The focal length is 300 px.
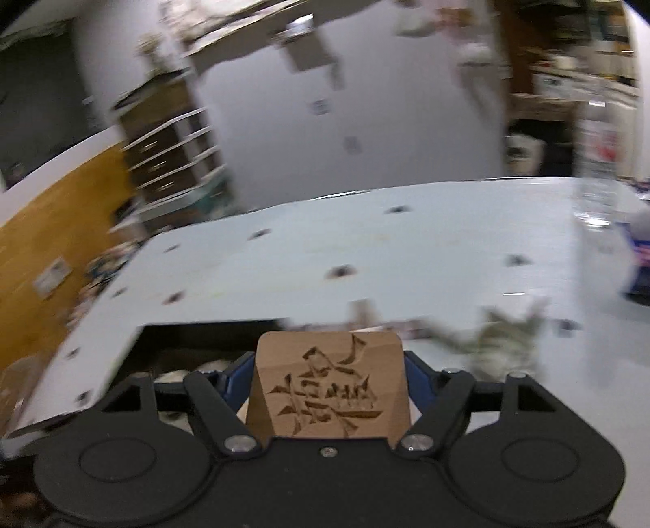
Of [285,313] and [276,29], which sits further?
[276,29]

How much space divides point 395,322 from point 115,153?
154.1 centimetres

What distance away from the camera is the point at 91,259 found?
1.00 meters

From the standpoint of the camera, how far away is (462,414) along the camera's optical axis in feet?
0.22

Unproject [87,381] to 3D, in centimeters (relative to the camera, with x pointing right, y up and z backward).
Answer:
(-39.1, -15.9, -34.5)

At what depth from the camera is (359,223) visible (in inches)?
18.91

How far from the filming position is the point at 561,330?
9.14 inches

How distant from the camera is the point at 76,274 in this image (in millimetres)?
927

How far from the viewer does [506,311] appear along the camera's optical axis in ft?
0.90

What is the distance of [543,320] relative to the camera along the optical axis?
0.25m

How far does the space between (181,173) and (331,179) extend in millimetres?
585

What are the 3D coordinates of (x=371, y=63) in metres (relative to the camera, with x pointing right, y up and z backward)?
(0.134, 0.739, -0.828)

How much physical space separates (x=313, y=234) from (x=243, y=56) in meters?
0.89

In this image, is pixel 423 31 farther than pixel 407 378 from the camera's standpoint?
Yes

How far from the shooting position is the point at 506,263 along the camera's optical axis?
0.33 meters

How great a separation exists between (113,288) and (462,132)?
1172 mm

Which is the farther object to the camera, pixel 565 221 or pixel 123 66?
pixel 123 66

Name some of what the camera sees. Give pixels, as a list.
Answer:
- carved wooden block (329,390)
